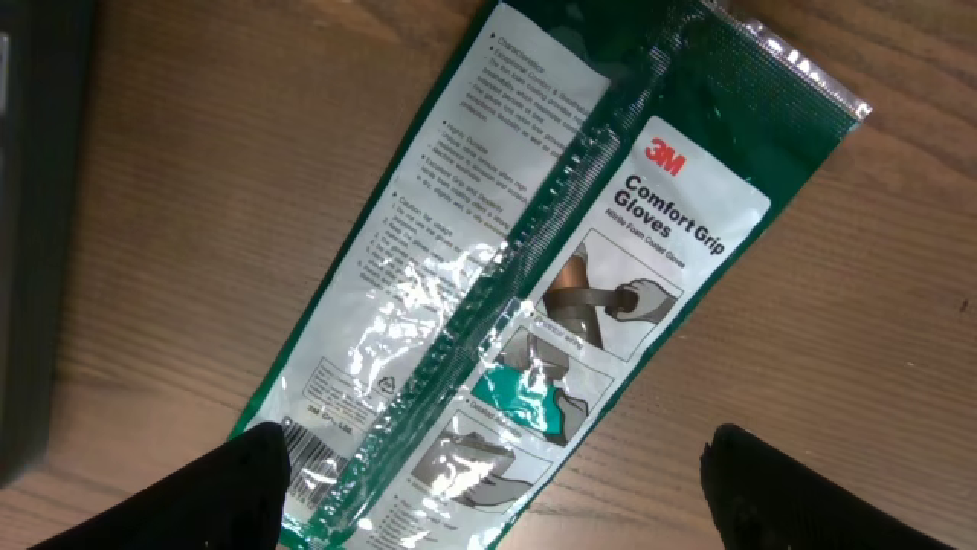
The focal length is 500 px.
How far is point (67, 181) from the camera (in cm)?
20.3
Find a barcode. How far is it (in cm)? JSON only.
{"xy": [316, 463], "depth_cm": 24.2}
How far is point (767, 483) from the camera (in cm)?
7.3
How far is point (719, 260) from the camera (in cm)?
20.3
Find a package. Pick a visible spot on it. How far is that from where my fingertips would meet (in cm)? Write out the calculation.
Where the fingertips would meet: at (487, 451), depth: about 9.5 cm
Package: at (629, 124), depth: about 18.9 cm
Forward = object depth - fingertip depth = 18.9 - 9.5 = 9.4 cm
Right of the fingertips: about 5.4 cm
Down from the fingertips: about -9.2 cm
Straight-line distance = sqrt(forward^2 + right^2 + down^2) = sqrt(9.4^2 + 5.4^2 + (-9.2)^2) = 14.2 cm
